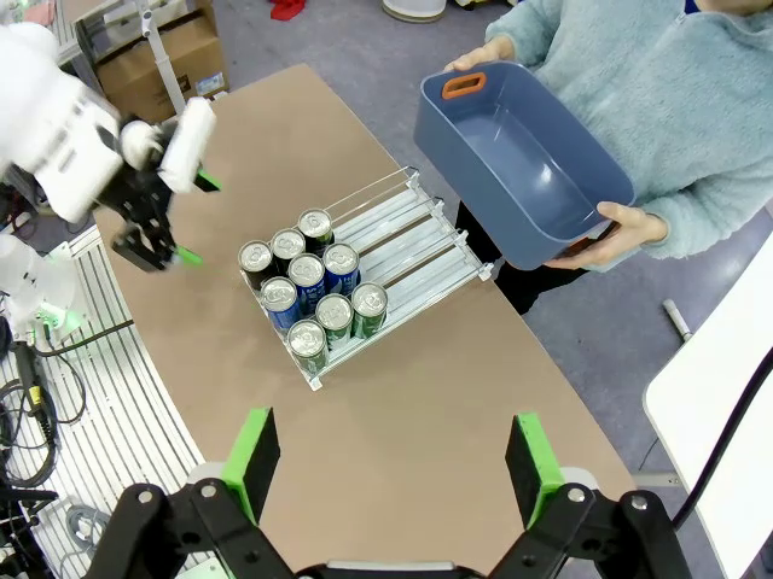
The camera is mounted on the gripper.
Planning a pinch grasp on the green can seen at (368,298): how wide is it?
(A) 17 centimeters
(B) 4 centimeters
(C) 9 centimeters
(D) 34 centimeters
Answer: B
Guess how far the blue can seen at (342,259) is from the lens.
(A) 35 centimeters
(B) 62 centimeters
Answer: B
